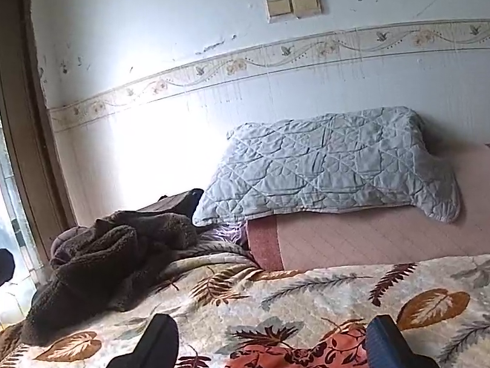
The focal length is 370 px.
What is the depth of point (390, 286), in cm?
74.8
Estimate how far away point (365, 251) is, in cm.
88.8
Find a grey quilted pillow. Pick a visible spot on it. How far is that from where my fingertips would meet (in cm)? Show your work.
Where the fingertips would meet: at (272, 322), depth ≈ 12.9 cm
Grey quilted pillow: at (368, 158), depth ≈ 83.3 cm
Forward = object depth - fingertip depth = 83.3 - 12.9 = 70.4 cm
Right of the fingertips ≈ 22.8 cm
Down from the fingertips ≈ -18.0 cm
Distance = √(forward² + right² + down²) = √(70.4² + 22.8² + (-18.0)²) = 76.2 cm
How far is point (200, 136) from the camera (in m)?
1.260
